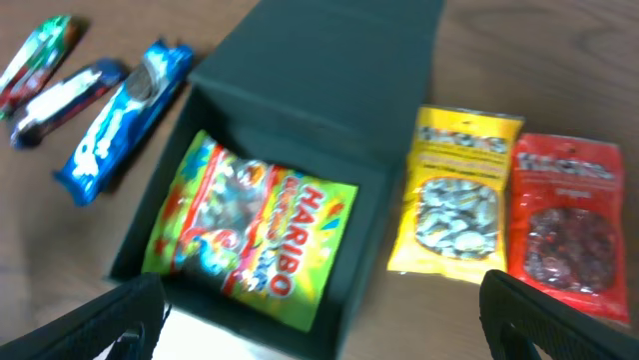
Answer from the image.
Q: Imagine a barrier running down the left edge of the frame. Which would be nearer to it sideways, the yellow candy packet located at (449, 244) or the blue Oreo packet located at (121, 125)?
A: the blue Oreo packet
Q: For someone facing the camera, would it be right to tell them the yellow candy packet located at (449, 244) is on their left compared to the blue Oreo packet located at (121, 125)?
A: yes
